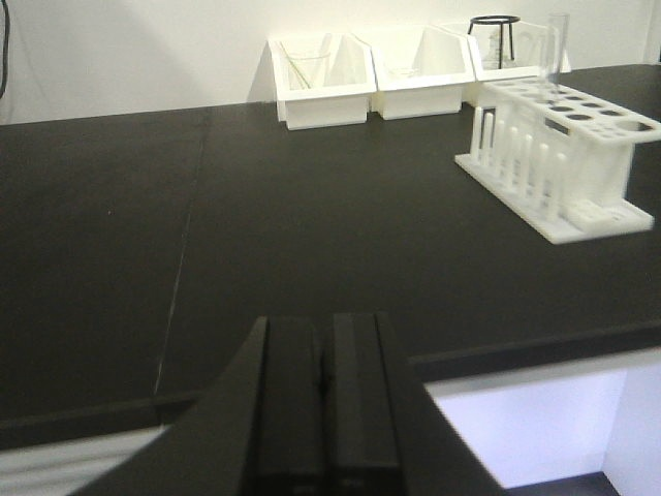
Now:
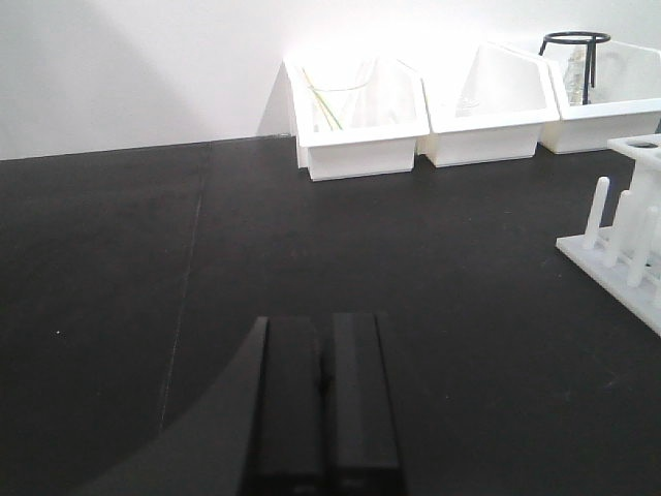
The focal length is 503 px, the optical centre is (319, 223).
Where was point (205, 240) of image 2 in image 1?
[207, 165]
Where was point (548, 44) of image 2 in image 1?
[474, 26]
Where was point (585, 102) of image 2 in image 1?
[498, 68]
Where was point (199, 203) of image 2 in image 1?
[202, 145]
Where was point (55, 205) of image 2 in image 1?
[91, 148]
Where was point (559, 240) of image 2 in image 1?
[456, 157]
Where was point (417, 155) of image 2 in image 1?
[371, 112]
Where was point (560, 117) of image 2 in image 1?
[475, 78]
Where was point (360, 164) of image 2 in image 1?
[326, 116]
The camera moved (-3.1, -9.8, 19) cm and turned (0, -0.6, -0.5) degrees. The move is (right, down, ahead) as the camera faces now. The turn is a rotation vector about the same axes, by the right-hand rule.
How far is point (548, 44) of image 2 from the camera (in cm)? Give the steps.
Same point in image 1: (474, 26)
Lens distortion: small
Corrected for the turn = (474, 26) rotated by (0, 0.6, 0.5) degrees = (482, 27)
Parallax in x = 482 - 548 = -66 px
Pixels from centre = 482 - 319 = 163 px
Depth = (focal length * move right - pixels from centre * move ahead) / parallax = (503 * (-3.1) - 163 * 19) / (-66) = (-1559.3 - 3097) / (-66) = -4656.3 / (-66) = 70.5 cm
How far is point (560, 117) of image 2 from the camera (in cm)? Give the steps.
Same point in image 1: (475, 78)
Lens distortion: small
Corrected for the turn = (475, 78) rotated by (0, 0.6, 0.5) degrees = (482, 79)
Parallax in x = 482 - 560 = -78 px
Pixels from centre = 482 - 319 = 163 px
Depth = (focal length * move right - pixels from centre * move ahead) / parallax = (503 * (-3.1) - 163 * 19) / (-78) = (-1559.3 - 3097) / (-78) = -4656.3 / (-78) = 59.7 cm
